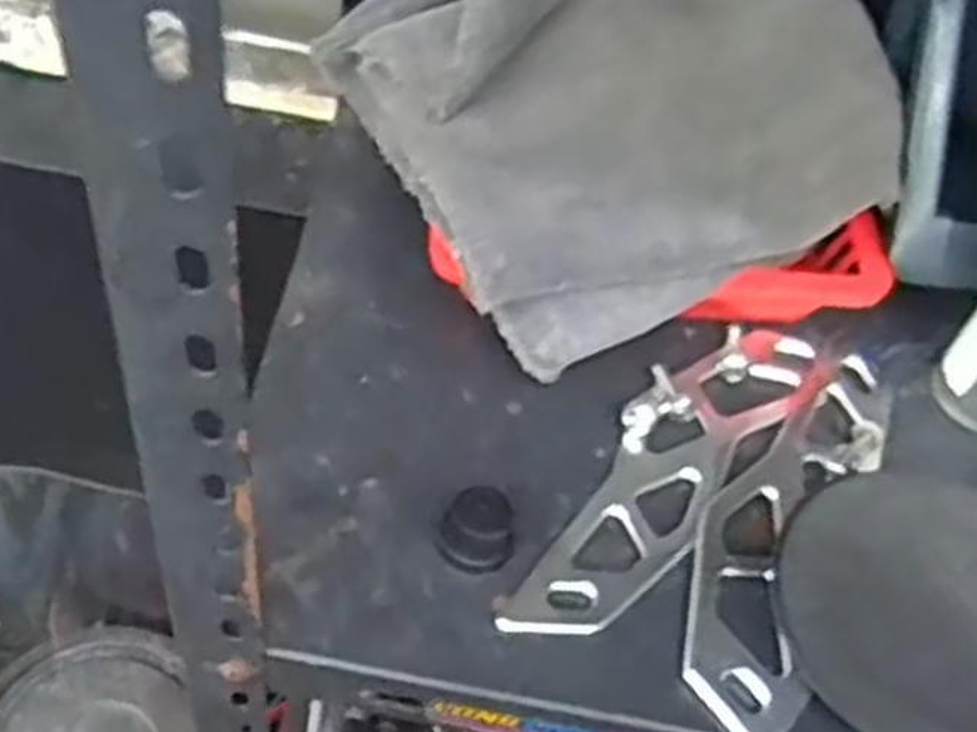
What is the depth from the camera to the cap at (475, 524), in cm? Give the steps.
Edge pixels: (476, 485), (475, 574)
Physical span across the line of sight: about 2.9 cm
Span in the image = sqrt((476 - 475)^2 + (574 - 485)^2) = 89 px
Focal length: about 1190 px
Depth = focal length * physical span / span in the image = 1190 * 2.9 / 89 = 38.8 cm
